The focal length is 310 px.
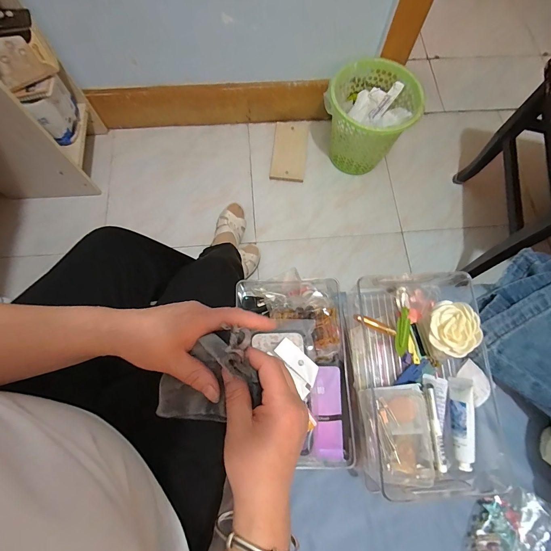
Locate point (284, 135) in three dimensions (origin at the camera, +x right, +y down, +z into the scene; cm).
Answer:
(3.2, -52.4, 116.7)

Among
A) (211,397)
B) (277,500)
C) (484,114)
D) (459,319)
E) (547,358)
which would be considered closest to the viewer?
(277,500)

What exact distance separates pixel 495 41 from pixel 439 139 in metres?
1.028

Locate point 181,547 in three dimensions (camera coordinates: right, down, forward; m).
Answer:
(-0.102, 0.296, 0.340)

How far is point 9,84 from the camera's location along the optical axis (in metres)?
0.801

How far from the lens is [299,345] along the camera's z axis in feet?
1.403

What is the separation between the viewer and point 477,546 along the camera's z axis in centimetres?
43.4

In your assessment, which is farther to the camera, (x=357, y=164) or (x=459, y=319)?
(x=357, y=164)

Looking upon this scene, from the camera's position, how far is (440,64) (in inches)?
55.52

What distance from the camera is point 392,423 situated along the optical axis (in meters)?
0.412

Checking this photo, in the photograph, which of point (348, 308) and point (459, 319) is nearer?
point (459, 319)

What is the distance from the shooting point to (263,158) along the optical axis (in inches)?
44.85

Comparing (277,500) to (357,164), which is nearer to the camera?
(277,500)

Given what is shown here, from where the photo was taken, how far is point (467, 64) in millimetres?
1389

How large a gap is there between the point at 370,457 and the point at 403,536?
0.517ft

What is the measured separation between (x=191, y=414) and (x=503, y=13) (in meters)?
2.376

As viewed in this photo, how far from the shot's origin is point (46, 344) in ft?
0.882

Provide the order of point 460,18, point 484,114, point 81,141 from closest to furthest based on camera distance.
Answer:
point 81,141, point 484,114, point 460,18

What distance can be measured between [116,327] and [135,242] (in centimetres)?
34.4

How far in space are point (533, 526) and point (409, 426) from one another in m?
0.241

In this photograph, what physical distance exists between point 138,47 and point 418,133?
1.022m

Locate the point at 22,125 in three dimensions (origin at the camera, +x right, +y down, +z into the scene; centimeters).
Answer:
(-64.2, -38.1, 79.2)

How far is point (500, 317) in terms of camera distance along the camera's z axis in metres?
0.510
